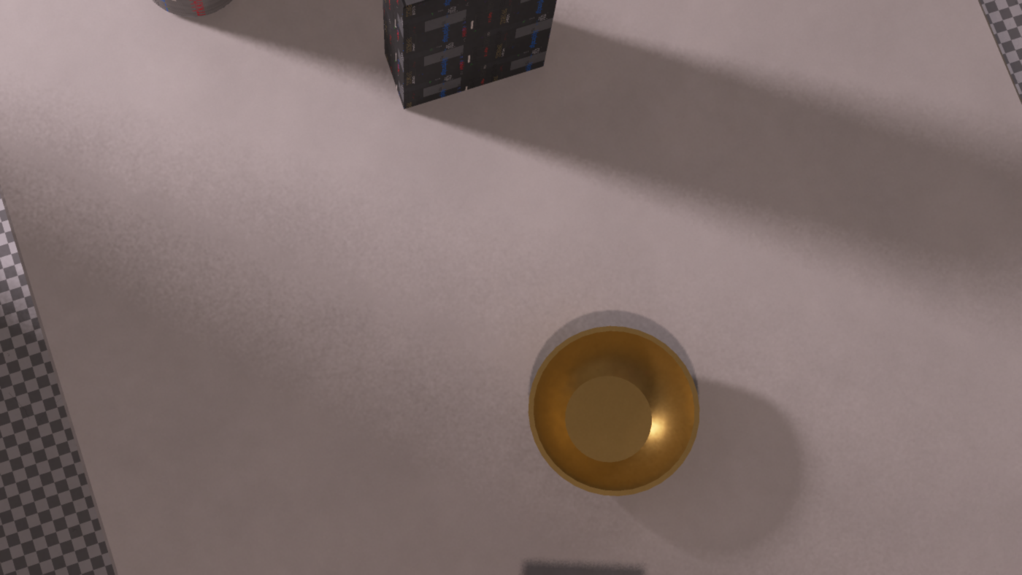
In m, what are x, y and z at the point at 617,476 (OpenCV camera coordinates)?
(0.062, 0.110, 1.114)

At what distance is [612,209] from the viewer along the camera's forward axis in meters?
1.16

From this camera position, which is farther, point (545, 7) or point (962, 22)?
point (962, 22)

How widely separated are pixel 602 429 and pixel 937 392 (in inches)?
8.03

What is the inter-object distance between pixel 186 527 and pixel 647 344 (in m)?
0.29

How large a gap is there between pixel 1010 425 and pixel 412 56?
1.374 ft

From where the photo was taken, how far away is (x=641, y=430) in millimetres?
1129

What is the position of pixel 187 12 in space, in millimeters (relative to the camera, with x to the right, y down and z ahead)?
(-197, -167, 1165)

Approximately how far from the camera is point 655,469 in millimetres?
1108

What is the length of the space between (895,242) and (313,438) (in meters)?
0.37

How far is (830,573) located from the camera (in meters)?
1.12

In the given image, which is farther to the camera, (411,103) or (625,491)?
(411,103)

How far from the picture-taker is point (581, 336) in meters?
1.11

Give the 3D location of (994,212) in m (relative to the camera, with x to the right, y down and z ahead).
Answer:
(0.297, -0.046, 1.175)

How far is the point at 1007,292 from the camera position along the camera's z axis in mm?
1164

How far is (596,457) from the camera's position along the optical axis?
1124 mm

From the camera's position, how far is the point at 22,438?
1.73m

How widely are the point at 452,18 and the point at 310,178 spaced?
16.5 centimetres

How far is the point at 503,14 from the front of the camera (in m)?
1.07

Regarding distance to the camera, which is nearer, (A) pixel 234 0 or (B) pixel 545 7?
(B) pixel 545 7

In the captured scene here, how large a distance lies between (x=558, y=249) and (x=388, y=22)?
0.568ft
